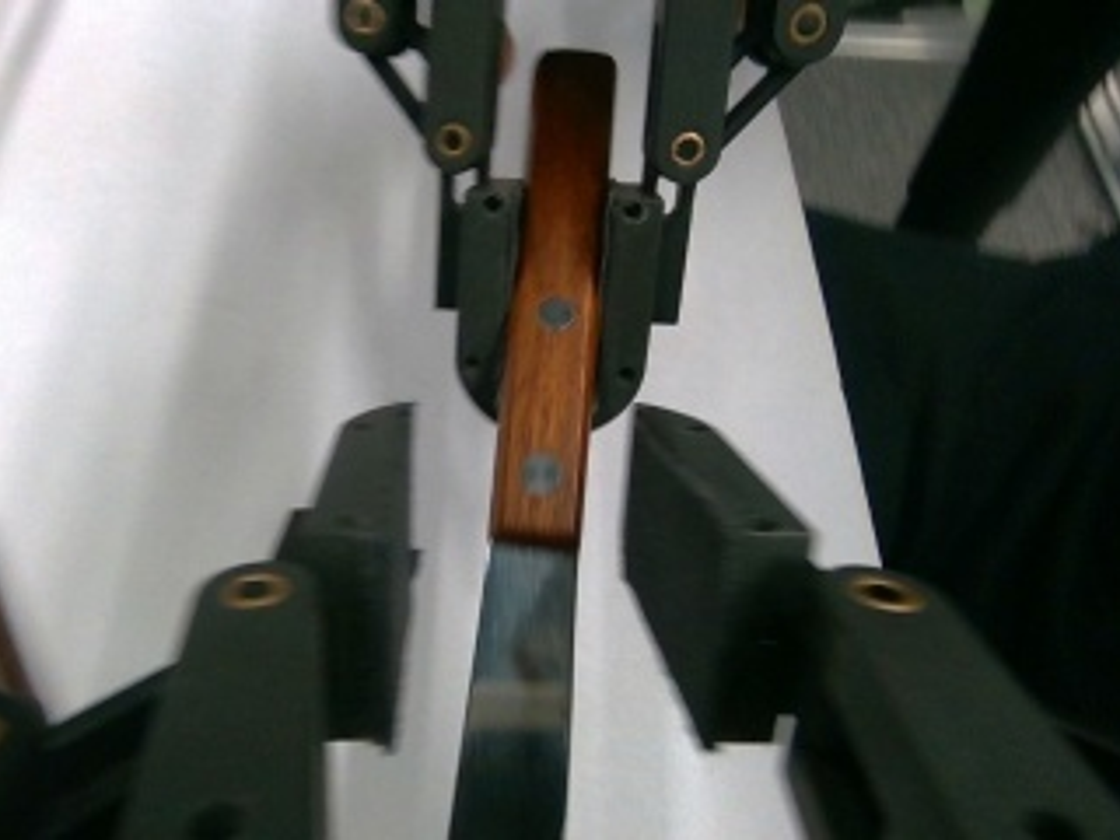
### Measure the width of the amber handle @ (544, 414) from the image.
1.2 centimeters

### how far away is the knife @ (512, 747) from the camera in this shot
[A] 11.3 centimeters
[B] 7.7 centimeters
[B]

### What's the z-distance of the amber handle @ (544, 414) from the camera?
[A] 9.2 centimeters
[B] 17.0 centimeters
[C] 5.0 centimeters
[A]

